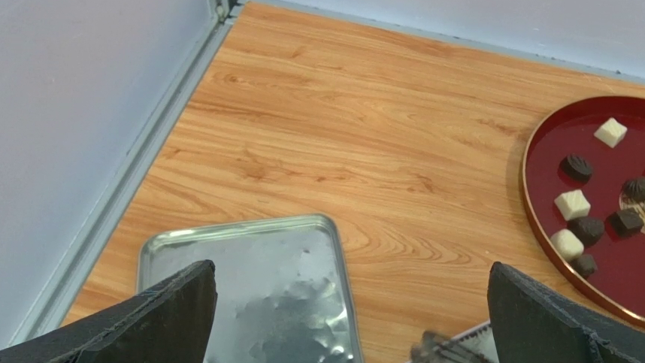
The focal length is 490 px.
Between the tin lid at (249, 325) and point (108, 66), what's closest to the camera?
Answer:
the tin lid at (249, 325)
What's nearer the camera in this picture, point (231, 253) or point (301, 8)?
Answer:
point (231, 253)
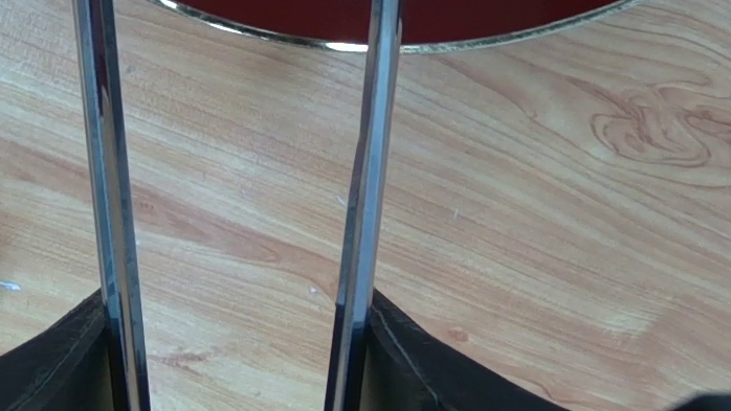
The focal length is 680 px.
Between point (367, 338) and point (274, 224), what's closest to the camera?
Answer:
point (367, 338)
